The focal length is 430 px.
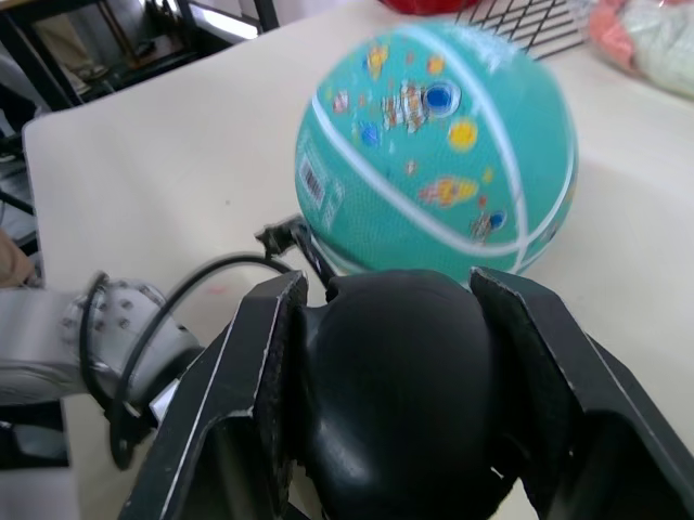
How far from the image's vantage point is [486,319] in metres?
0.078

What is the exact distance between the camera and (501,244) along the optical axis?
0.208 m

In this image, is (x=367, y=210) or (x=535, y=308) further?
(x=367, y=210)

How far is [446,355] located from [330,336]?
0.063 ft

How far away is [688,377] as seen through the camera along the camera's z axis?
9.05 inches

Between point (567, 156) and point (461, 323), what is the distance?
17.5 centimetres

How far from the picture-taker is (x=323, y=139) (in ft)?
0.696

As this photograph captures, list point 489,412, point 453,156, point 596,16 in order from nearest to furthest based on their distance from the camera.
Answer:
point 489,412, point 453,156, point 596,16

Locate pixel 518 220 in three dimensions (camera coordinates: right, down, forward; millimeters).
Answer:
(84, -18, 202)

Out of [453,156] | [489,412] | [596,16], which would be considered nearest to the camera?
[489,412]

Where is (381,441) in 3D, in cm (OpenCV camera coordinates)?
(0.5, 2.7, 6.1)

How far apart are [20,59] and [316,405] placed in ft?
4.818

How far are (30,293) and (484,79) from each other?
261 millimetres

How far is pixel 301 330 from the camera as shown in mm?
75

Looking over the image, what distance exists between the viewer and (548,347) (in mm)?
63

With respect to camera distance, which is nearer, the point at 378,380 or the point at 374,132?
the point at 378,380

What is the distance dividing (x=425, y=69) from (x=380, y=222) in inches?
2.88

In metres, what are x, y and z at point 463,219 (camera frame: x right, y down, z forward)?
(0.055, -0.018, 0.198)

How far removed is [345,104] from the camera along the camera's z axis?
0.207 meters

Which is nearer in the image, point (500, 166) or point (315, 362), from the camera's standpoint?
point (315, 362)

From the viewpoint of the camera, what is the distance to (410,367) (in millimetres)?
66

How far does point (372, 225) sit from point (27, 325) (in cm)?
19.3

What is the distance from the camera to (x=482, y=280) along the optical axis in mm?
88
